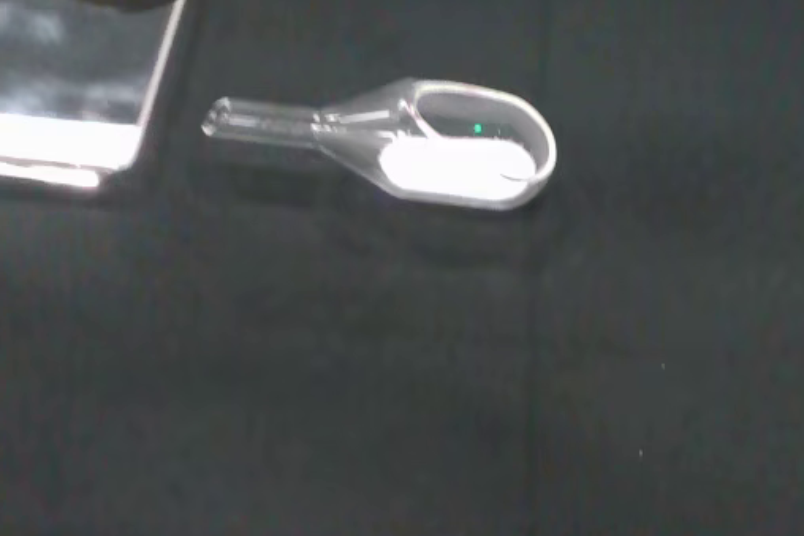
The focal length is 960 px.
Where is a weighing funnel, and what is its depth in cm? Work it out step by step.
Location: (412, 155)
Opposite edges: (208, 109), (556, 158)
Span in the image = √((556 − 208)² + (158 − 109)²) = 351 px
Actual span ≈ 11.3 cm
Depth = focal length × actual span ÷ span in the image = 960 × 11.3 ÷ 351 = 30.9 cm
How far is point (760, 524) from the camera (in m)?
0.25
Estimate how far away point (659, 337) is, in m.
0.28
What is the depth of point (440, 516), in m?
0.25
